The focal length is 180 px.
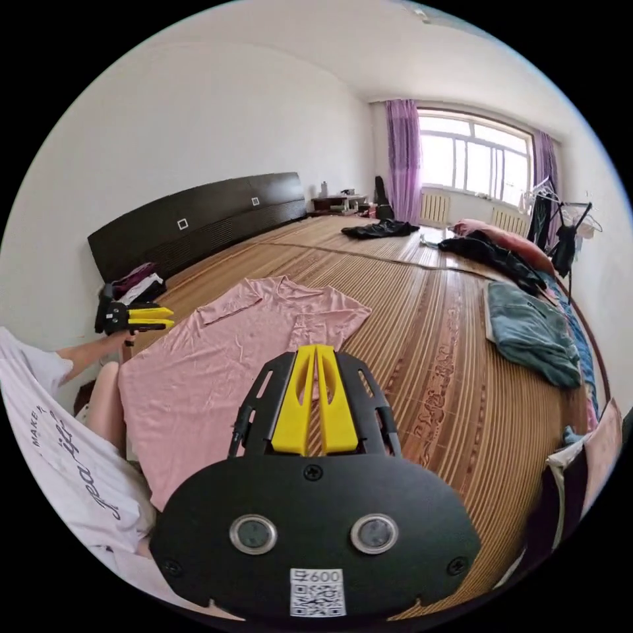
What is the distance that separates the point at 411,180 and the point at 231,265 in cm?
374.4

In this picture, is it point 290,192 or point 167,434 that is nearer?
point 167,434

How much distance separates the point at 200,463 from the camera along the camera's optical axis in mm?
268

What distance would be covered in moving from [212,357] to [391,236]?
1.215 metres

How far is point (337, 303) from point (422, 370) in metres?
0.323

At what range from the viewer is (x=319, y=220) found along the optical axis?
1.661 m

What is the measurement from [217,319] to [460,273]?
984 millimetres

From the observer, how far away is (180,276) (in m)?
1.029

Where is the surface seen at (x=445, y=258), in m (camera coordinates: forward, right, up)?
(0.768, 0.641, 0.338)

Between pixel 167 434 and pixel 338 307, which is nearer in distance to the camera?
pixel 167 434

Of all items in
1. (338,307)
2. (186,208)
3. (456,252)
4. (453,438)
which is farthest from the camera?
(186,208)

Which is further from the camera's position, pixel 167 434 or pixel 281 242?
pixel 281 242

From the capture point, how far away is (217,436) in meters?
0.320

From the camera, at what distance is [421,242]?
97.5 cm

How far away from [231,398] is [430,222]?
4329 mm

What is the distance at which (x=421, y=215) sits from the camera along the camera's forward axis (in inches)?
121.53

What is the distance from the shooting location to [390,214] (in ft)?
10.081

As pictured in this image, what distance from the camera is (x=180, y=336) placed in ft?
1.782

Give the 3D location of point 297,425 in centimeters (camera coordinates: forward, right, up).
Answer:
(6.6, -0.8, -3.8)

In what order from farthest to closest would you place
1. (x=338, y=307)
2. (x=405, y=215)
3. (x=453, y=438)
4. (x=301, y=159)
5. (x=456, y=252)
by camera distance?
1. (x=405, y=215)
2. (x=301, y=159)
3. (x=456, y=252)
4. (x=338, y=307)
5. (x=453, y=438)

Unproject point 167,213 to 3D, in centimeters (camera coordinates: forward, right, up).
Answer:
(101.1, -118.1, 88.2)

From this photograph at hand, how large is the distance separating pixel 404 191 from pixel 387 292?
145.25 inches

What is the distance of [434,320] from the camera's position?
0.469 meters
